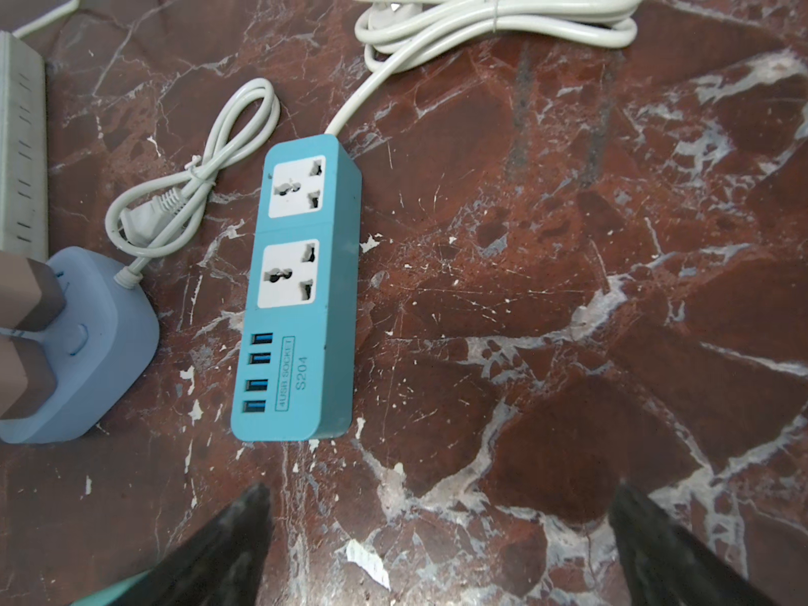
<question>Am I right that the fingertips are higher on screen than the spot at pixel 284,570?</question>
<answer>yep</answer>
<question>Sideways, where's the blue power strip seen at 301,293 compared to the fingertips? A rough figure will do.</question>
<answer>left 7 cm</answer>
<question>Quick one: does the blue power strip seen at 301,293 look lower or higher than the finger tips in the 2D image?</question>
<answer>higher</answer>
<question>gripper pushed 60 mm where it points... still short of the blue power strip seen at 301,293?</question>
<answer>yep</answer>
